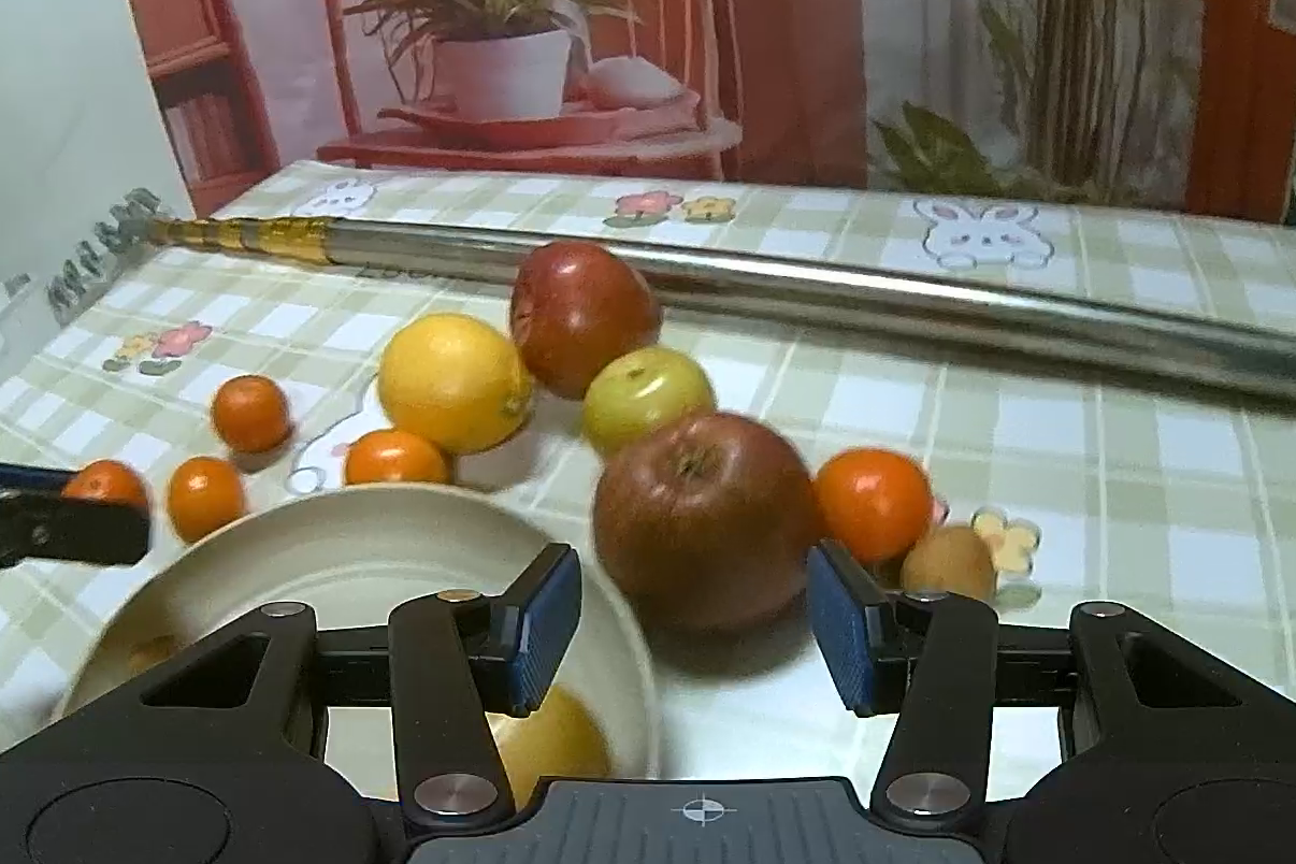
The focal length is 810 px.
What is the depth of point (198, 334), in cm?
41.9
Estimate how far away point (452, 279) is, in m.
0.43
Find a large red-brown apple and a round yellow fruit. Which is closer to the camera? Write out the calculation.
Large red-brown apple: pixel (704, 509), depth ≈ 20.8 cm
Round yellow fruit: pixel (452, 383), depth ≈ 28.2 cm
Compare the depths: 20.8 < 28.2
Answer: large red-brown apple
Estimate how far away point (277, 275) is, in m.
0.47
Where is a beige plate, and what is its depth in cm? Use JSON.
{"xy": [351, 552], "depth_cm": 25.6}
